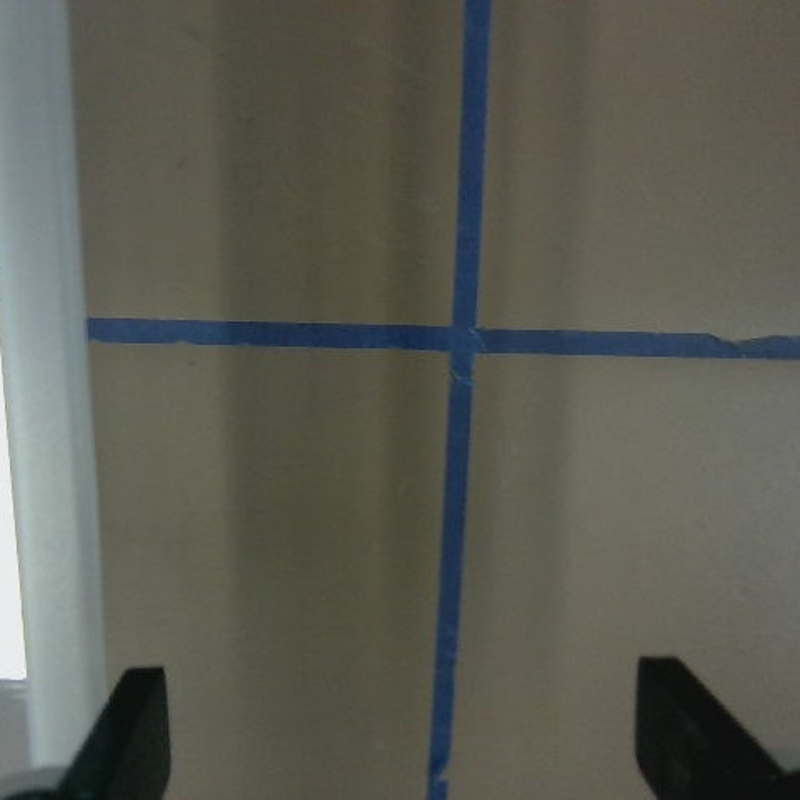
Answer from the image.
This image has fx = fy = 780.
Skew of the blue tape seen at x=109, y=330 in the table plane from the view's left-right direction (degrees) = 3
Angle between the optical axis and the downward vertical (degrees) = 13
